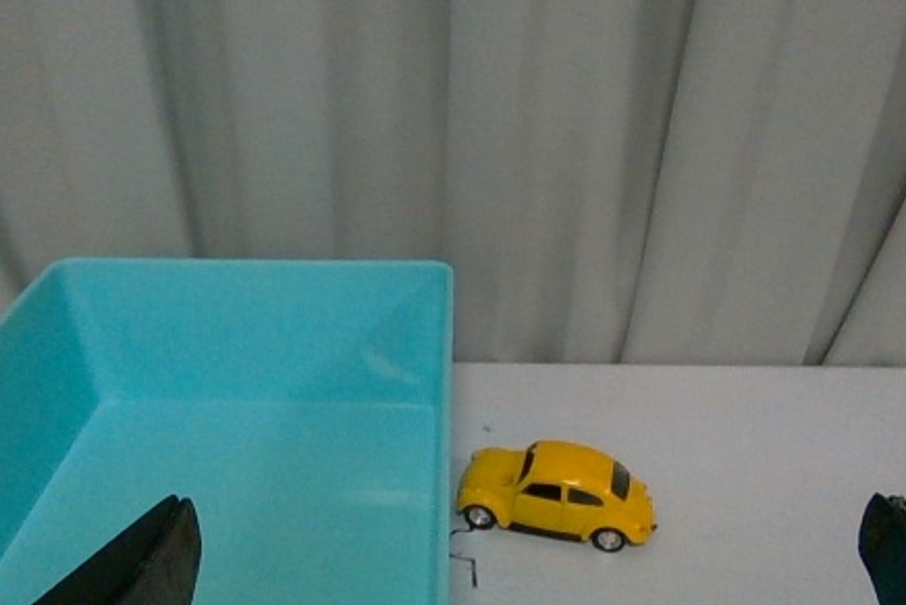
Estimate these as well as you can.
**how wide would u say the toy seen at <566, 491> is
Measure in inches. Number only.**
2.0

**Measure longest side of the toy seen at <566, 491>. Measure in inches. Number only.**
4.1

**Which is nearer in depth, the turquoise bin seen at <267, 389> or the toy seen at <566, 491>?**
toy

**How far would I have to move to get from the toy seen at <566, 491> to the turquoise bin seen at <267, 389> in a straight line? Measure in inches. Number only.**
8.4

